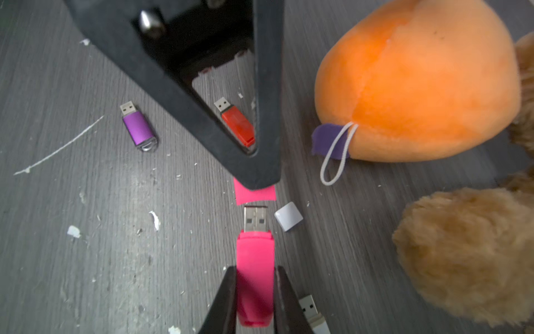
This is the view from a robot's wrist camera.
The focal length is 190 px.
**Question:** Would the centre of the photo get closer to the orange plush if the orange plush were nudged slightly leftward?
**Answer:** Yes

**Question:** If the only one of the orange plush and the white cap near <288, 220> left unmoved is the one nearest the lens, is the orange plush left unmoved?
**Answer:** Yes

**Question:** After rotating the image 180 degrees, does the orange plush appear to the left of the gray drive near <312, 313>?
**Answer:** Yes

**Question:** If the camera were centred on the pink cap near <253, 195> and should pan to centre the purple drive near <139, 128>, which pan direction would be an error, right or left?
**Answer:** Right

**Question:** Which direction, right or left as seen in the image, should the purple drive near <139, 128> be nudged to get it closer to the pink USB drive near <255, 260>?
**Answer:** Right

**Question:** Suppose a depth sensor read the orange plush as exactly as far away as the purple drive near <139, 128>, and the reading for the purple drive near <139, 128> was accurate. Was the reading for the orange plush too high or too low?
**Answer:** Too high

